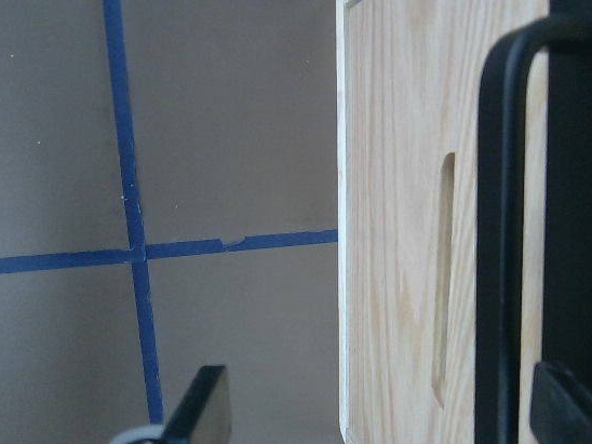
What's the left/right, up/down, in/out move that gets the jaws onto the handle near (495, 269)?
A: left 3 cm; down 4 cm; back 2 cm
B: left 3 cm; up 4 cm; back 2 cm
C: right 3 cm; up 4 cm; back 2 cm
D: right 3 cm; down 4 cm; back 2 cm
Answer: C
